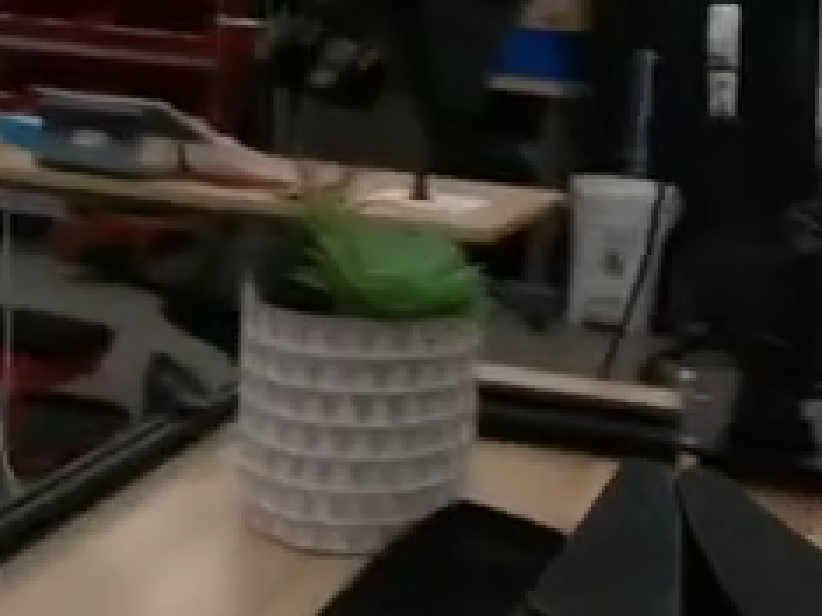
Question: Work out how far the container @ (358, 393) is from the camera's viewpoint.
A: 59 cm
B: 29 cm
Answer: A

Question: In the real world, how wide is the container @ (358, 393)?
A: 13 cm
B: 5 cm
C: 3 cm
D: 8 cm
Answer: A

